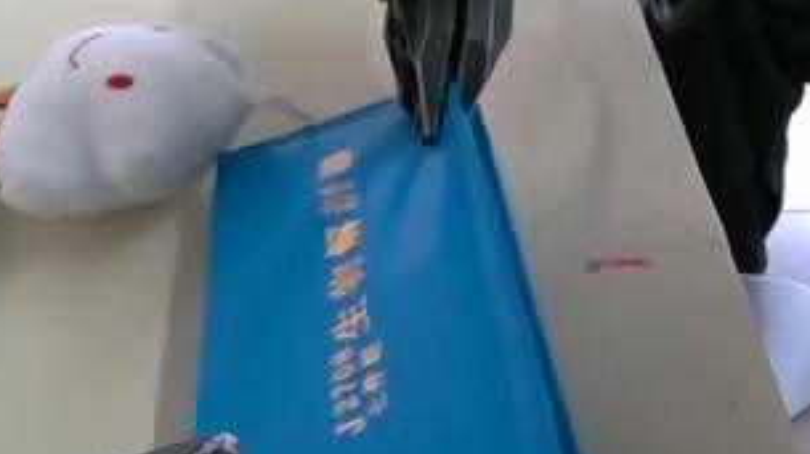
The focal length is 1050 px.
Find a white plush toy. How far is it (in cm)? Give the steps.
Position in the image: (126, 112)
Endpoints: (105, 27), (135, 205)
Apparent size = √((135 - 105)² + (205 - 27)²) = 181 px
Actual size ≈ 5.3 cm
Distance = focal length · actual size / apparent size = 1050 · 5.3 / 181 = 30.7 cm
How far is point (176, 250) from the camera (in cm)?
31.3
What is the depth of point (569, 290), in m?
0.306
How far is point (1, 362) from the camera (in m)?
0.279
